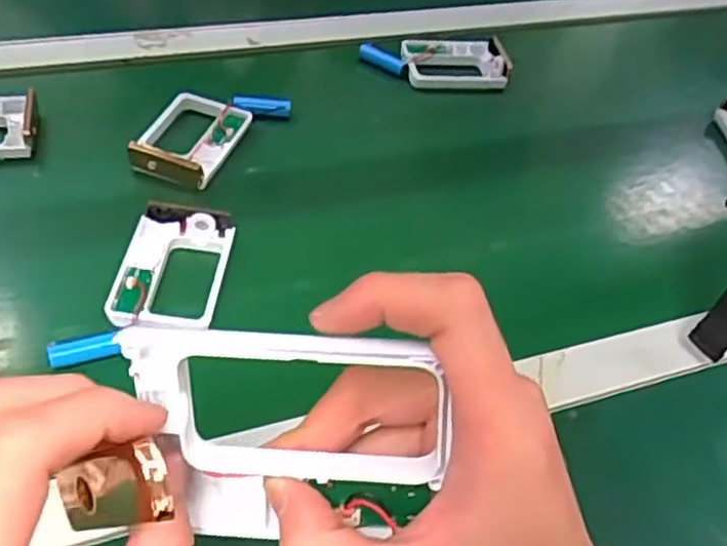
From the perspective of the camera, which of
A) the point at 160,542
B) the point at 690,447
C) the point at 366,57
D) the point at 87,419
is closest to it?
the point at 87,419

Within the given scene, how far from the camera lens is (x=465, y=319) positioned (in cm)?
18.4

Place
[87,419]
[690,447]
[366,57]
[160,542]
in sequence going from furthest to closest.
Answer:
[366,57] > [690,447] > [160,542] > [87,419]

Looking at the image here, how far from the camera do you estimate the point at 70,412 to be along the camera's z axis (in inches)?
6.85

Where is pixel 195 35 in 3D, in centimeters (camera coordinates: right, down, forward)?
(-16.3, -23.1, 71.7)

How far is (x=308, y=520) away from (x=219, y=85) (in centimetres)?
88.3

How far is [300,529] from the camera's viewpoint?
0.20 meters

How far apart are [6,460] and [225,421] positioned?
18.6 cm

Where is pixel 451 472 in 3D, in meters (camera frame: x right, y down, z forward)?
(0.023, 0.053, 0.195)

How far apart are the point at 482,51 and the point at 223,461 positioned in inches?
25.17

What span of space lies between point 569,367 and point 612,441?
0.182 feet

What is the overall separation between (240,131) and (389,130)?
0.15 metres

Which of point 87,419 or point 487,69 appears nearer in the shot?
point 87,419

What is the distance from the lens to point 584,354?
1.633ft

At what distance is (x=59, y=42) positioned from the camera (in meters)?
0.69

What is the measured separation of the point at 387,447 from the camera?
23.0 cm

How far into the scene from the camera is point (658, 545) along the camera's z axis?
43.2 cm

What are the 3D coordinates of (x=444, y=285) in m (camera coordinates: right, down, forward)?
(0.021, 0.003, 0.187)

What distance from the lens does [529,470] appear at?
190 mm

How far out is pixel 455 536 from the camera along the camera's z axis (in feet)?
0.63

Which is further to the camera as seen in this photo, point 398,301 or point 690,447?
point 690,447

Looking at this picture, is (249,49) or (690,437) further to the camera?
(249,49)
